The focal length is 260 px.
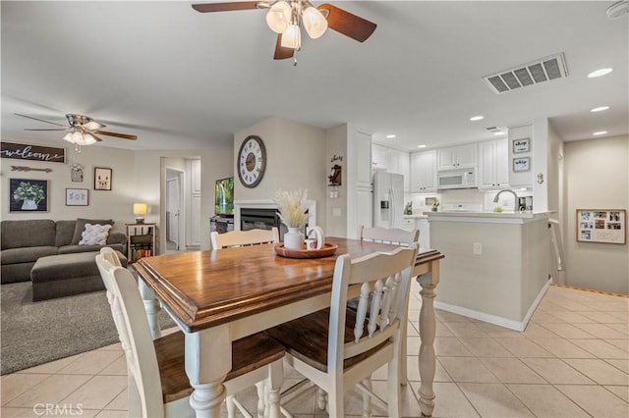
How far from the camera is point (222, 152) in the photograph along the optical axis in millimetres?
5715

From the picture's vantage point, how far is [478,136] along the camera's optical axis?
181 inches

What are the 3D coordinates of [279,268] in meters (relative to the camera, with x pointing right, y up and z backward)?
(-0.15, -0.25, -1.10)

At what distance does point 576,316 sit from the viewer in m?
2.66

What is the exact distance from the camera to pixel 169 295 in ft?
2.65

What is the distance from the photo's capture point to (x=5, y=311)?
2.75 metres

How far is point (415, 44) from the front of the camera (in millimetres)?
1948

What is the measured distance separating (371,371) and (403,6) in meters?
1.96

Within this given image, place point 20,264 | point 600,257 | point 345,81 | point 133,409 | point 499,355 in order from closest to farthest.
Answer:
point 133,409
point 499,355
point 345,81
point 20,264
point 600,257

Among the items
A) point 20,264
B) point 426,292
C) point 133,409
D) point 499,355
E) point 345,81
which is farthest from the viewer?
point 20,264

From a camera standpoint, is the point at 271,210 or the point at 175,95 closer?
the point at 175,95

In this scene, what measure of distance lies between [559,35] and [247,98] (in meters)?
2.71

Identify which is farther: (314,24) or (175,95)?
(175,95)

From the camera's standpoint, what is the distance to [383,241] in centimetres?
196

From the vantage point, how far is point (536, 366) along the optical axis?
1859 millimetres

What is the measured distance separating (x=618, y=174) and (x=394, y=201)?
3.75 metres

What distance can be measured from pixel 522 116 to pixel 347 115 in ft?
7.67

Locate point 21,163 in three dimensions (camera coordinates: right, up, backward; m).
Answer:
(-5.03, 0.78, -4.52)

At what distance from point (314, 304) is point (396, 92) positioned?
8.47 feet

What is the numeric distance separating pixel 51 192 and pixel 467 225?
665 cm

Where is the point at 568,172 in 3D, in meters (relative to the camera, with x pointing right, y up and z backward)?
(4.79, 0.69, -4.96)

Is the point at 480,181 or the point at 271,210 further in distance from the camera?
the point at 480,181

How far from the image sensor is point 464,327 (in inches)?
97.2
